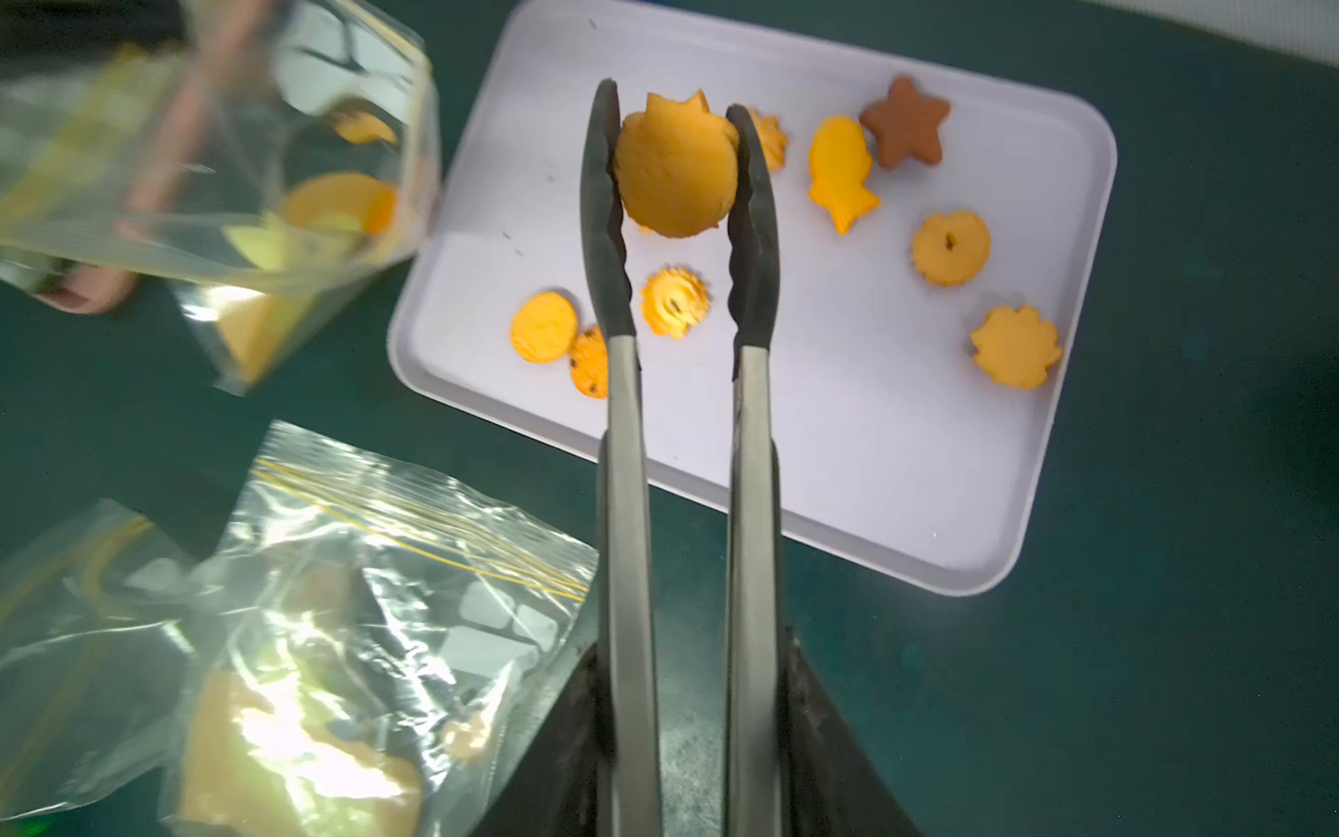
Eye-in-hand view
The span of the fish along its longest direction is 62 mm.
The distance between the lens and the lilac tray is 261 mm.
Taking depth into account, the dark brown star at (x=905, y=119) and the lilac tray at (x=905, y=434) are 169 mm apart.
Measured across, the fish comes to 35 mm.
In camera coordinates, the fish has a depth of 271 mm.
